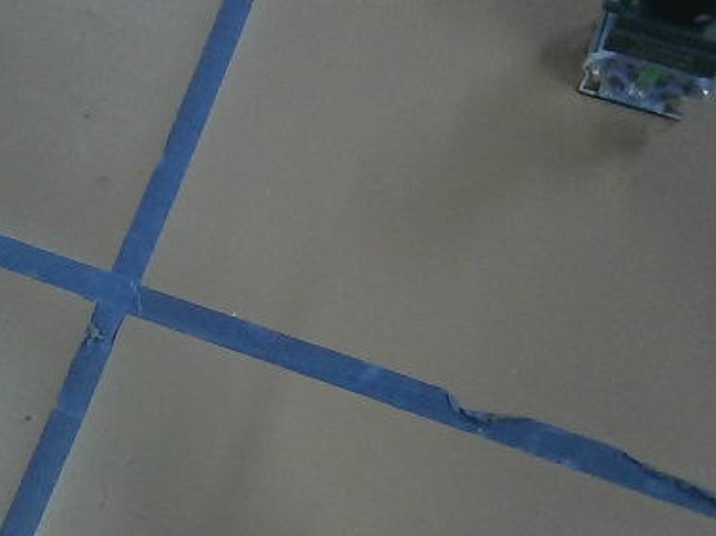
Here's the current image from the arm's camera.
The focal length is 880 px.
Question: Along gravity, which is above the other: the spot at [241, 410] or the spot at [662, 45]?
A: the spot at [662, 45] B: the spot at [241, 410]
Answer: A: the spot at [662, 45]

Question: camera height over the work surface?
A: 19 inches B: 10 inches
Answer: B: 10 inches

